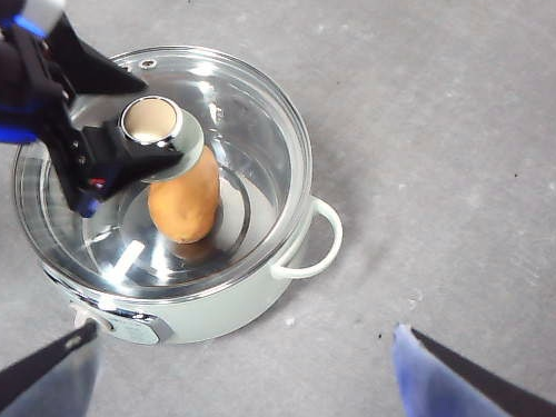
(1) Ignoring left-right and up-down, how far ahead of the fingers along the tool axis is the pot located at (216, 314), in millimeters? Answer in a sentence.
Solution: Only counting the approach direction, the pot located at (216, 314) is forward of the fingertip plane by 236 millimeters.
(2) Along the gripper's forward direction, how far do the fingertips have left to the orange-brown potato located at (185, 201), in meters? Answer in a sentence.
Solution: Only counting the approach direction, the orange-brown potato located at (185, 201) is forward of the fingertip plane by 0.297 meters.
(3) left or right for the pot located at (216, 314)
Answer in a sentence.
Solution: The side of the gripper that the pot located at (216, 314) is on is the left.
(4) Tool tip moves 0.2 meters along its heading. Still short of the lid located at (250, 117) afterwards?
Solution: yes
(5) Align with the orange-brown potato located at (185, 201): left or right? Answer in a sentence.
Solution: In the photo, the orange-brown potato located at (185, 201) is found to the left of the gripper.
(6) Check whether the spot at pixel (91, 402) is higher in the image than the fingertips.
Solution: No.
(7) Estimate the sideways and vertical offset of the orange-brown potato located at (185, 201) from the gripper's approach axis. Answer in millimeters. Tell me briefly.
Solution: Go 53 millimeters to the left and 53 millimeters down.
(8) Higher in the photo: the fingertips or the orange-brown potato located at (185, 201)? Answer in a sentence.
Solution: The orange-brown potato located at (185, 201) is higher in the photo.
